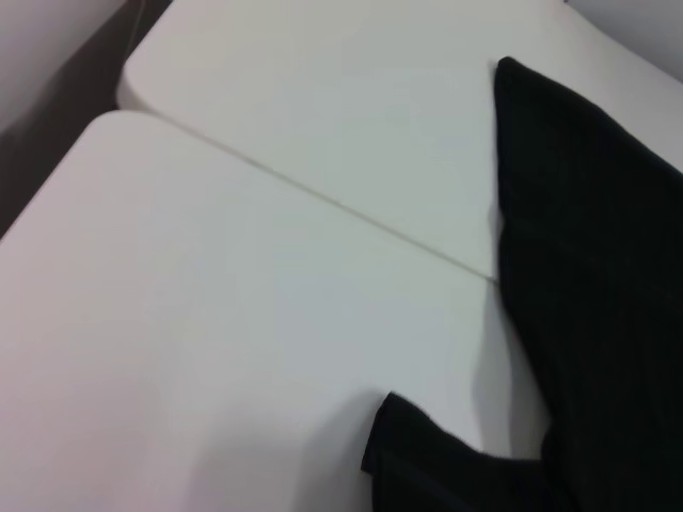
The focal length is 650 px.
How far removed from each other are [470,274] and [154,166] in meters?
0.183

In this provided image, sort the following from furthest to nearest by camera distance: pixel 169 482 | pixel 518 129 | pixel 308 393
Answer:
1. pixel 518 129
2. pixel 308 393
3. pixel 169 482

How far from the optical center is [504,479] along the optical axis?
291 mm

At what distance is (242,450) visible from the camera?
0.240m

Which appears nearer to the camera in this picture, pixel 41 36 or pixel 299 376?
pixel 299 376

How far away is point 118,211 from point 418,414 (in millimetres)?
158

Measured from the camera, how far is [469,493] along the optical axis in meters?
0.277

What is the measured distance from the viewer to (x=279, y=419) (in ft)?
0.836

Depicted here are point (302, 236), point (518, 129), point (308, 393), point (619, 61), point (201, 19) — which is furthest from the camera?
point (619, 61)

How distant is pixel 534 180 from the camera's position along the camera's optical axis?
1.564ft

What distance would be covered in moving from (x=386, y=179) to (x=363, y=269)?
0.084 metres

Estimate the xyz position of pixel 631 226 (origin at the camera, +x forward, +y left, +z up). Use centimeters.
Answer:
(50.4, -22.8, 2.5)

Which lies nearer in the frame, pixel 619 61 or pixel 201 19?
pixel 201 19

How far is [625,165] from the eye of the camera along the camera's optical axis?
56.2 centimetres

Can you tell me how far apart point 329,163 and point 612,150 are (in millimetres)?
308

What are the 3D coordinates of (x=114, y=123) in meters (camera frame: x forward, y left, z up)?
(0.316, 0.106, 0.066)

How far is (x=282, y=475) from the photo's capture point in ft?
0.792

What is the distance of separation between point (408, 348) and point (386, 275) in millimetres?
44

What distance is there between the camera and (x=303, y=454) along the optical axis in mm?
250

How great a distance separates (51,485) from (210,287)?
10.2 centimetres

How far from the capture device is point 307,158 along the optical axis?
1.217 feet

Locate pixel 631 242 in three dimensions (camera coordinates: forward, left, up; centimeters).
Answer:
(48.8, -22.1, 1.3)

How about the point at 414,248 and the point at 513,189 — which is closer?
the point at 414,248
